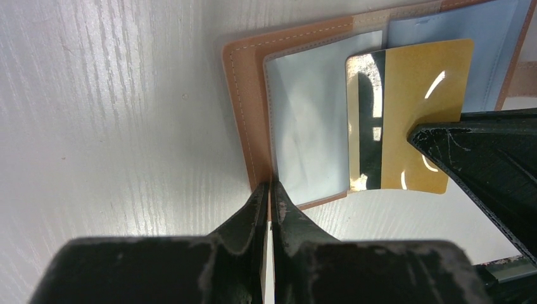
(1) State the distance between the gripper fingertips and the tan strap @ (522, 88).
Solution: 16.6 centimeters
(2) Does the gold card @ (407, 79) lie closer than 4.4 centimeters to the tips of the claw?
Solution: no
